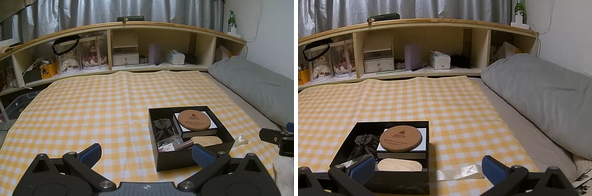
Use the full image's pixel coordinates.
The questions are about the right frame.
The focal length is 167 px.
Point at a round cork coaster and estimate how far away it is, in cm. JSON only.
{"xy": [400, 138], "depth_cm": 36.7}
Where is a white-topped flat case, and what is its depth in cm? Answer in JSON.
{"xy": [423, 137], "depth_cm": 38.3}
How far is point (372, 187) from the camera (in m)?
0.287
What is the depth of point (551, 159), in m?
0.356
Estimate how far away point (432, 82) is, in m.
0.780
